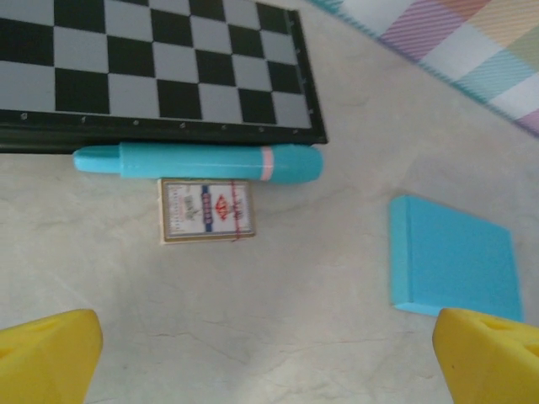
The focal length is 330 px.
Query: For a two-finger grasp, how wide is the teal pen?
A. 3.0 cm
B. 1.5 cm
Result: A
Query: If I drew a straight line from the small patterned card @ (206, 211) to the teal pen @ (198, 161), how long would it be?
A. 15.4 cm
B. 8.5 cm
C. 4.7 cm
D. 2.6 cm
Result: C
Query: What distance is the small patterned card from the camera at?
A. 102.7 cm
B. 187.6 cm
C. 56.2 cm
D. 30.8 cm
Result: D
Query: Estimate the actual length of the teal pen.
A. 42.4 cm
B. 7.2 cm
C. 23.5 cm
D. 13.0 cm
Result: C
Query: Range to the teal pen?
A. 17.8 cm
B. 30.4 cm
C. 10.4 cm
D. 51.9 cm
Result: B
